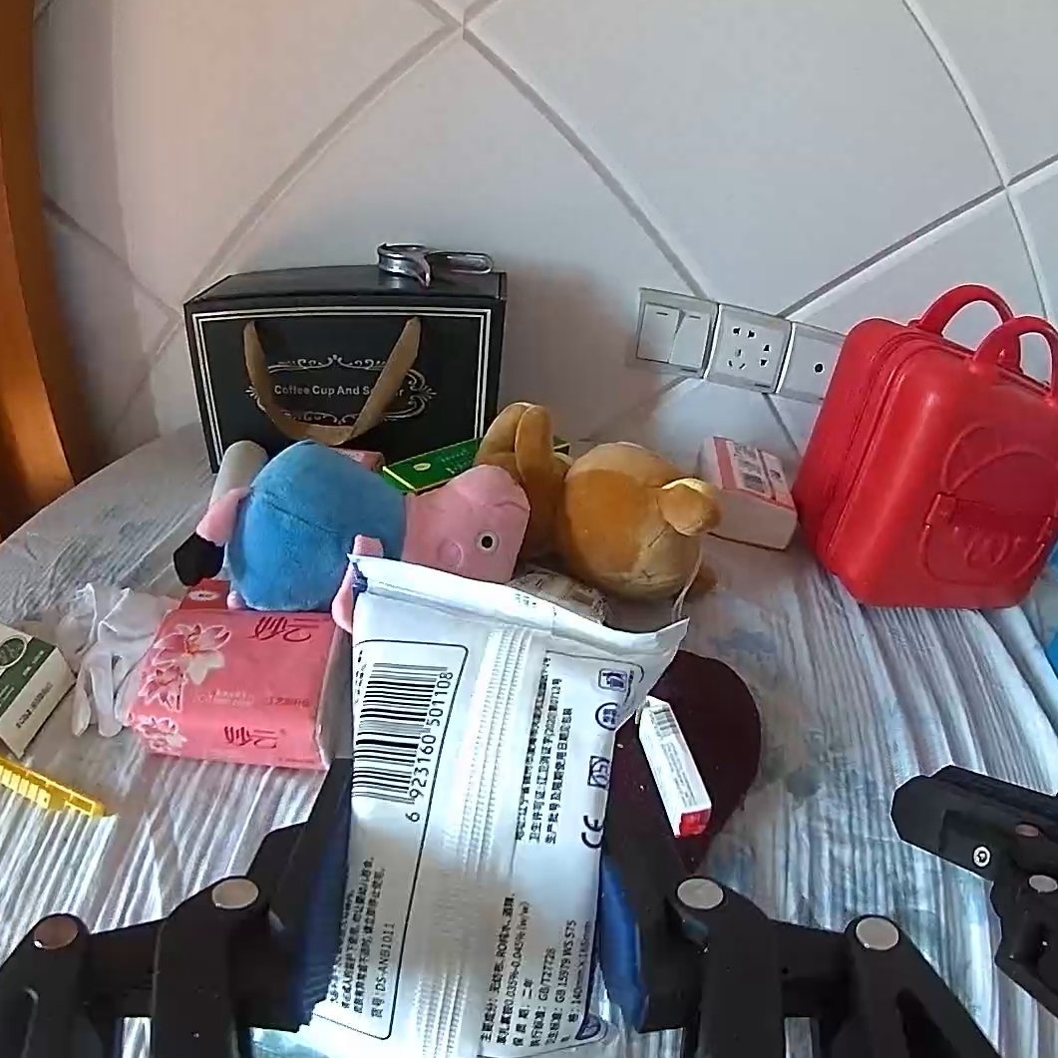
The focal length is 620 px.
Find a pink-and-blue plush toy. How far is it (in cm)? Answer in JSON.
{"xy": [288, 533], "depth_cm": 33.0}
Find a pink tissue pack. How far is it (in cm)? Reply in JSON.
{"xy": [232, 682], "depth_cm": 31.8}
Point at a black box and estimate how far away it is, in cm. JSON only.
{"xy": [326, 326], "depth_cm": 45.1}
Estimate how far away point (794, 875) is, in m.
0.29
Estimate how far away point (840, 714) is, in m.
0.37
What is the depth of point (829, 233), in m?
0.43
